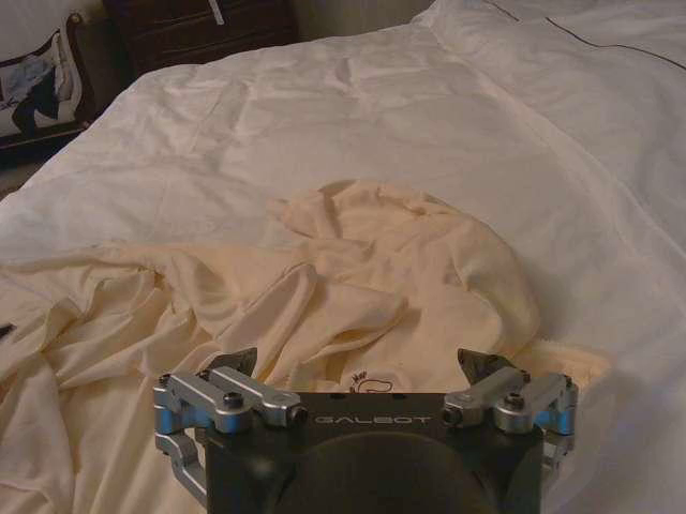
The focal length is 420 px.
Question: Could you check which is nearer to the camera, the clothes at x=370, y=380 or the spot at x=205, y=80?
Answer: The clothes at x=370, y=380

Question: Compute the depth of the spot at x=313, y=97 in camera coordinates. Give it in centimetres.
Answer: 101.2 centimetres

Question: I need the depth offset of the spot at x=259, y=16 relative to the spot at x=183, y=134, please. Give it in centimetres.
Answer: 180.9 centimetres

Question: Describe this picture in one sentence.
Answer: A rumpled cream garment lies on a bed with white bedding, with a dark robot gripper in the foreground and dark furniture in the background.

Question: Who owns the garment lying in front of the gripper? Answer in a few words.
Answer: Can't tell from the photo.

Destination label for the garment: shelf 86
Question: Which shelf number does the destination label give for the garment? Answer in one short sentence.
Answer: The label gives shelf 86.

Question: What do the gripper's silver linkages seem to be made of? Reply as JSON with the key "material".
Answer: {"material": "metal"}

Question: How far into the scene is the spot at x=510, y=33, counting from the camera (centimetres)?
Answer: 89.3 centimetres

